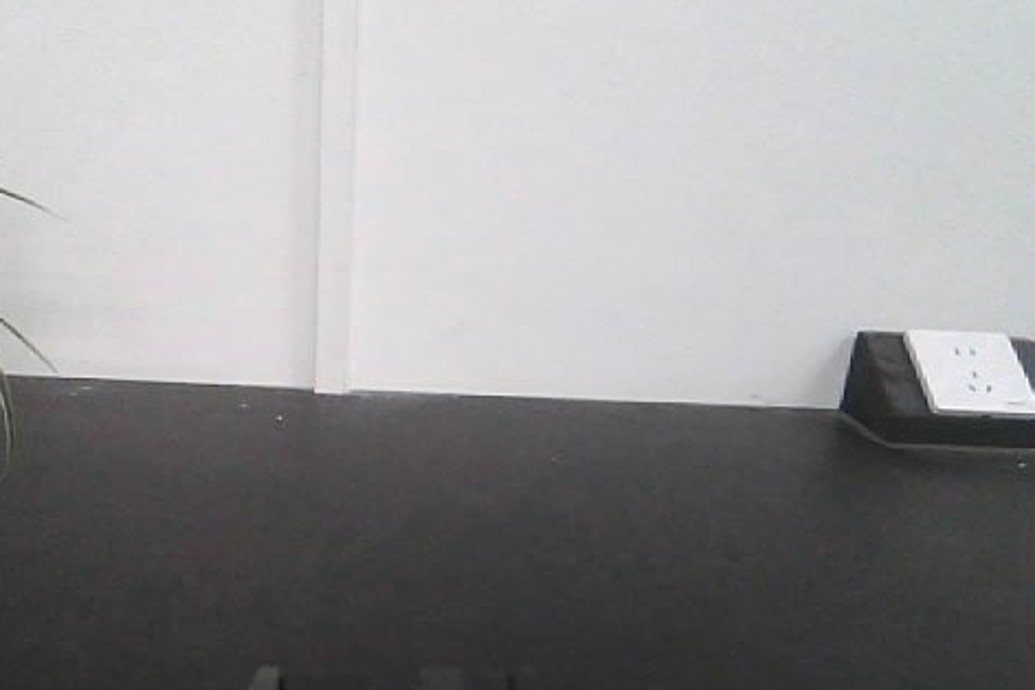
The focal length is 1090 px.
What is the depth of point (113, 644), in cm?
49.0
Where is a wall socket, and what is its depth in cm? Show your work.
Pixel: (972, 374)
Endpoints: (918, 371), (1028, 375)
Span in the image = √((1028 − 918)² + (375 − 371)²) = 110 px
True span ≈ 8.9 cm
Distance = focal length × true span ÷ span in the image = 1090 × 8.9 ÷ 110 = 88.2 cm
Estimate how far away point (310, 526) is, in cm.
63.0
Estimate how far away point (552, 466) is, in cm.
74.7
